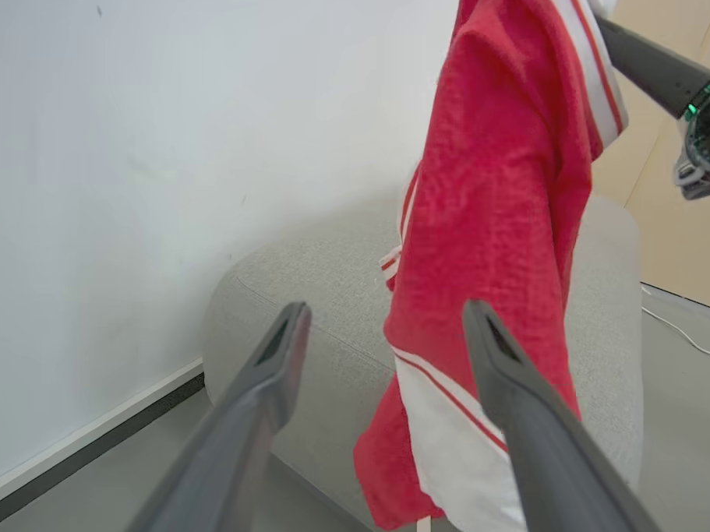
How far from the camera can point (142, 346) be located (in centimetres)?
60.3

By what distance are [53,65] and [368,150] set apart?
628 millimetres

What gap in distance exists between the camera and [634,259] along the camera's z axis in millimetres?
787

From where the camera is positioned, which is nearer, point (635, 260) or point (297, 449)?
point (297, 449)

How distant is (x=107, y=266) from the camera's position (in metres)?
0.513

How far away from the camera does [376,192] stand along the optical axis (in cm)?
102.6

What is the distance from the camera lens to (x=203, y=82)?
529 millimetres

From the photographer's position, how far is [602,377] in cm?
40.4

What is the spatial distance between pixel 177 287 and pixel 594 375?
0.596 meters

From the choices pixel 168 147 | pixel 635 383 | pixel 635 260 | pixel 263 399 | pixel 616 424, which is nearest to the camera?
pixel 263 399

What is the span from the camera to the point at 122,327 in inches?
22.14

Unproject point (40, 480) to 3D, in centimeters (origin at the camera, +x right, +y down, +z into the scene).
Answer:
(-44.2, 30.2, 52.3)

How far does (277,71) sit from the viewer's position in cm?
62.3

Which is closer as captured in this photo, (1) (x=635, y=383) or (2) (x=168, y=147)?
(1) (x=635, y=383)

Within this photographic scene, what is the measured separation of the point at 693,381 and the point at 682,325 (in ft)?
1.149

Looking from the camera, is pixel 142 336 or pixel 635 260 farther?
pixel 635 260

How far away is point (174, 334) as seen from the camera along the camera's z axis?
64.9 cm

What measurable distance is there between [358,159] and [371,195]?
13.1 cm

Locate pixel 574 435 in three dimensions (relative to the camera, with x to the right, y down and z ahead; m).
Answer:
(0.037, 0.028, 0.060)

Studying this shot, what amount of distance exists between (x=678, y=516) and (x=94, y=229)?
1070 millimetres

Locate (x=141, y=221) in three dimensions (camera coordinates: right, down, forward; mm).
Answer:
(-289, -60, 530)

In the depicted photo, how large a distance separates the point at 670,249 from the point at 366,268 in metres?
1.451

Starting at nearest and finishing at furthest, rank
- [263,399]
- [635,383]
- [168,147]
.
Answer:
1. [263,399]
2. [635,383]
3. [168,147]
